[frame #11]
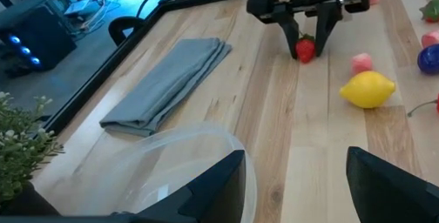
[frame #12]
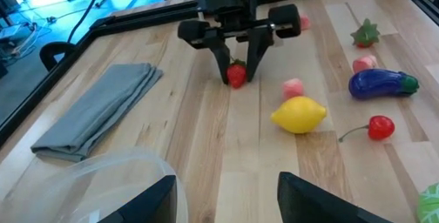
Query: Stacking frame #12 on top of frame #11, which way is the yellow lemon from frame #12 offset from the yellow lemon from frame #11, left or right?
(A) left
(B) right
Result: (A)
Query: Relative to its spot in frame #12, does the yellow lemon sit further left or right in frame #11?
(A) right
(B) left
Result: (A)
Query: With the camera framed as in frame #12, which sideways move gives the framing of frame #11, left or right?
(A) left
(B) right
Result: (A)
